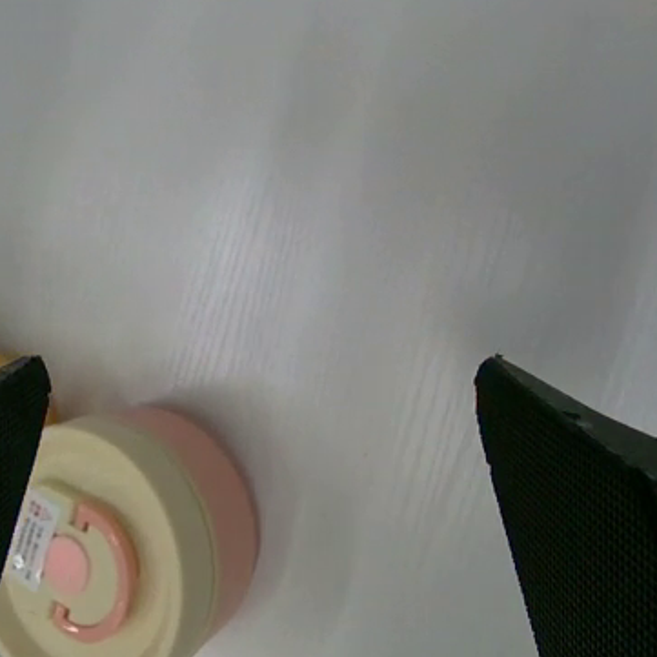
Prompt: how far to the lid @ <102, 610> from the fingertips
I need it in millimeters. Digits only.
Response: 190

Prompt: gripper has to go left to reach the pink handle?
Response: yes

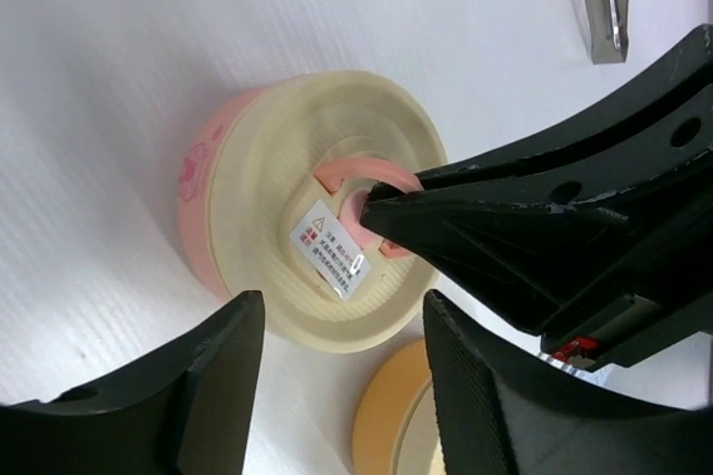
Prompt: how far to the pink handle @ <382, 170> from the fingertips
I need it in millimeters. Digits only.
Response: 57

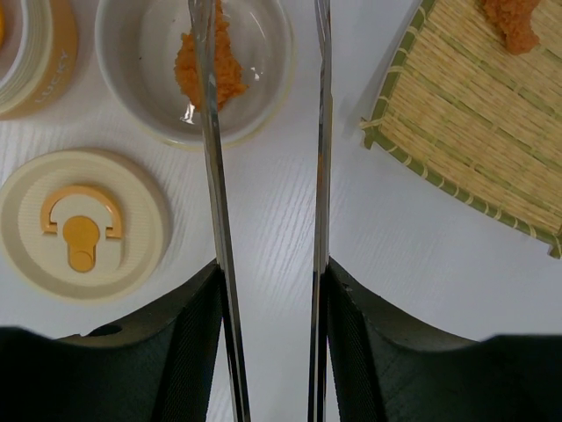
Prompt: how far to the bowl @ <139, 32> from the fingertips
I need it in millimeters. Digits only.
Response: 177

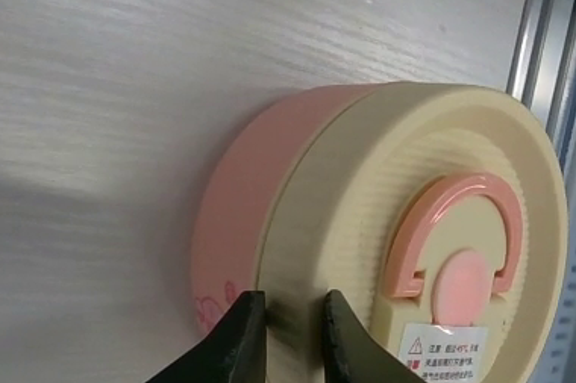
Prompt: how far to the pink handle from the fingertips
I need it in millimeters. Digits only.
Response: 31

